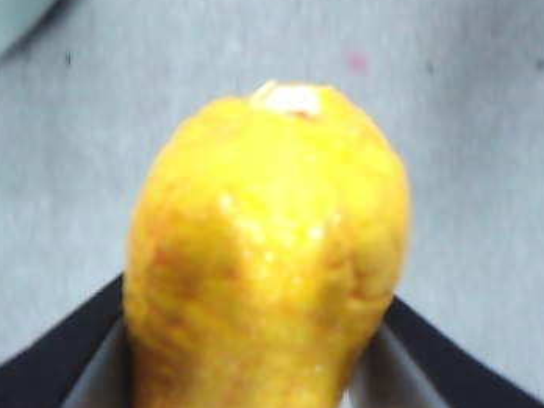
Query: Depth of the corn at pixel (264,277) from the viewer, in inches?
Result: 3.7 inches
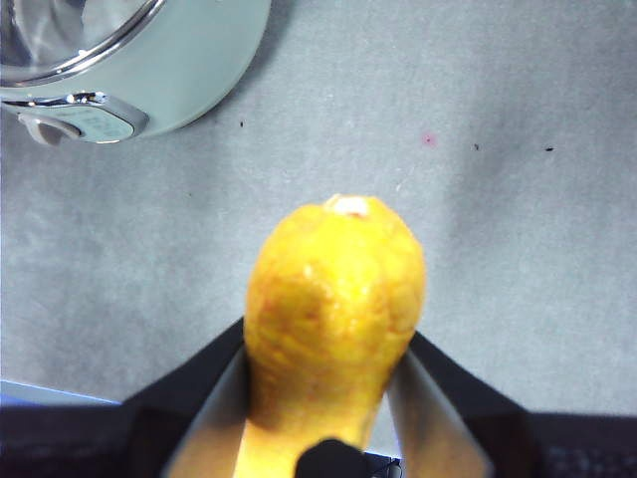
Query: Depth of the pot at pixel (168,70) from the viewer, in inches?
Result: 11.9 inches
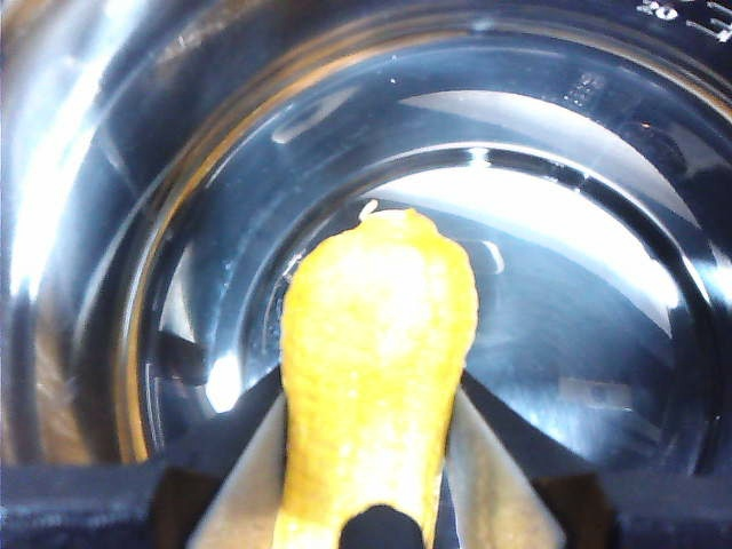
Query: Depth of pixel (184,301) from the viewer, in inches?
Result: 6.0 inches
